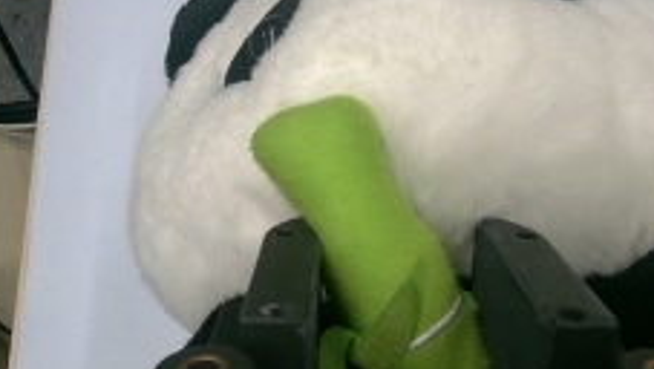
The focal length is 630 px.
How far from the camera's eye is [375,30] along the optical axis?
12.3 cm

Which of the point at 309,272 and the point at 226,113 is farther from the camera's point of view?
the point at 226,113

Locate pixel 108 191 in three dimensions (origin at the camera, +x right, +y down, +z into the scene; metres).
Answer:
(-0.078, 0.003, 0.225)

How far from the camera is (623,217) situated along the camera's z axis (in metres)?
0.11

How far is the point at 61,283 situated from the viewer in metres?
0.21

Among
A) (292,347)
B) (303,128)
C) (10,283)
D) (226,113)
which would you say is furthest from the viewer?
(10,283)

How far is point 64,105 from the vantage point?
0.797ft

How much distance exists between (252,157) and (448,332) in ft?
0.15

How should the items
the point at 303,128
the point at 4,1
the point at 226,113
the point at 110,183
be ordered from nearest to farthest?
the point at 303,128 < the point at 226,113 < the point at 110,183 < the point at 4,1

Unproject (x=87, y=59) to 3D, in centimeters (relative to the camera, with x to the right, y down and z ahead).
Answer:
(-9.4, -4.9, 25.0)

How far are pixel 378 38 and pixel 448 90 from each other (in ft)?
0.05

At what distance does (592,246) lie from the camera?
10.9 centimetres

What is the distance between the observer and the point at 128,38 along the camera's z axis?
0.828 feet

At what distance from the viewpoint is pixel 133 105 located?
24.0 centimetres

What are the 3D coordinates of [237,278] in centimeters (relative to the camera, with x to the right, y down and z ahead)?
(-1.7, 1.8, 11.7)

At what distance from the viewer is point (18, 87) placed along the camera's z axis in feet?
3.46

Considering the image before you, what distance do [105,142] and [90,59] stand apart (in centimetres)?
3.9

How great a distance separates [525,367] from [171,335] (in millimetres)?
149

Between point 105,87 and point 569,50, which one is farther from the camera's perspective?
point 105,87

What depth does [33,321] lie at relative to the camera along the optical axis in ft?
0.69

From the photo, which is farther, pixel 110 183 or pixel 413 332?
pixel 110 183

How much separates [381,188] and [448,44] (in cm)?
4.4

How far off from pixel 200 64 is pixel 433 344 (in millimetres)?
94
